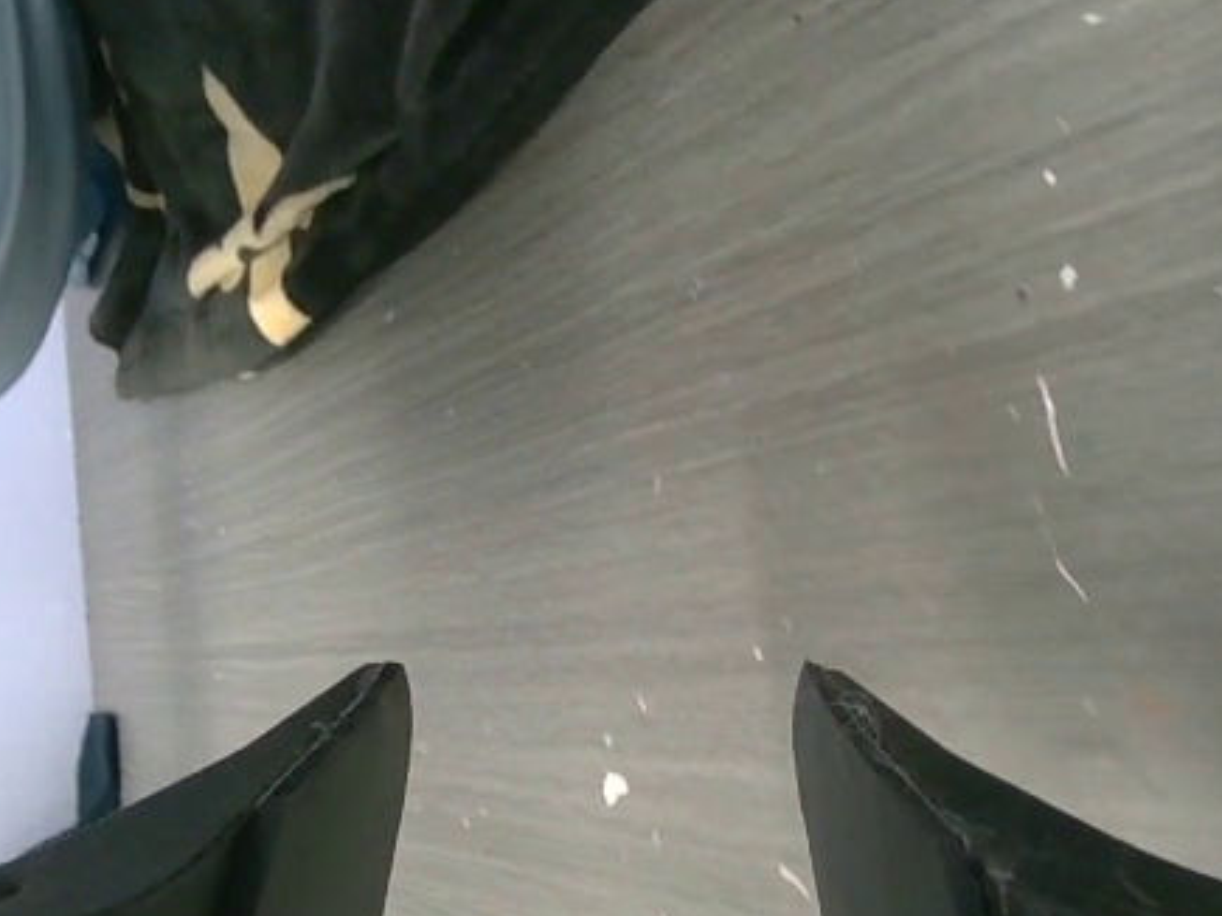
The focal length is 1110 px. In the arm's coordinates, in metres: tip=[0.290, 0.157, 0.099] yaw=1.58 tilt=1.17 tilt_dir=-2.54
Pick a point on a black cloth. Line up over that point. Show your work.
Black cloth: at (349, 43)
Where the gripper would land: (981, 655)
Error right in the picture ≈ -0.178 m
Error up in the picture ≈ 0.165 m
Picture right, in the arm's axes = (cos(yaw), sin(yaw)) = (cos(1.58), sin(1.58)) = (-0.009, 1.000)
Picture up, in the arm's axes = (-sin(yaw), cos(yaw)) = (-1.000, -0.009)
Move = error right × picture right + error up × picture up = -0.178 × (-0.009, 1.000) + 0.165 × (-1.000, -0.009) = (-0.163, -0.179) m
Target = tip + move = (0.290, 0.157) + (-0.163, -0.179) = (0.127, -0.022) m
Length of the move = √((-0.163)² + (-0.179)²) = 0.242 m
Lined up before the move (within 0.02 m)? 0.242 ≥ 0.02, so no
